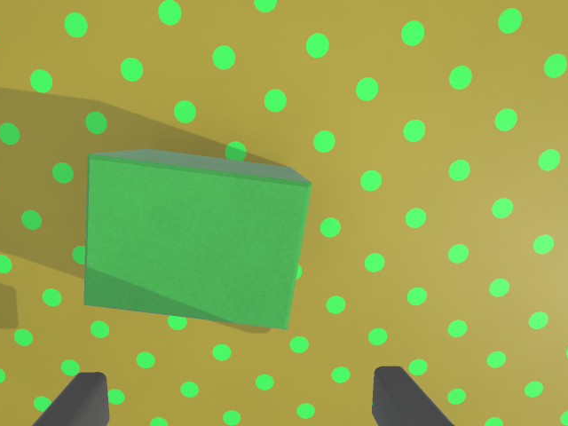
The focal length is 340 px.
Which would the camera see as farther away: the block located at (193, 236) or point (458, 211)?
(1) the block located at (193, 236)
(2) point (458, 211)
(2) point (458, 211)
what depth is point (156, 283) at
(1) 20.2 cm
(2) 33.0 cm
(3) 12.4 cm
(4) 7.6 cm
(4) 7.6 cm
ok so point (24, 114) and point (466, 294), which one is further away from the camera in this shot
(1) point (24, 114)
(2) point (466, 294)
(2) point (466, 294)
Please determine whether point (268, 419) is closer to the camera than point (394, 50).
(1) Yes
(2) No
(2) No
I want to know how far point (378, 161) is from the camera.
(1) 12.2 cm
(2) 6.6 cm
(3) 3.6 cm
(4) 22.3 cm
(1) 12.2 cm
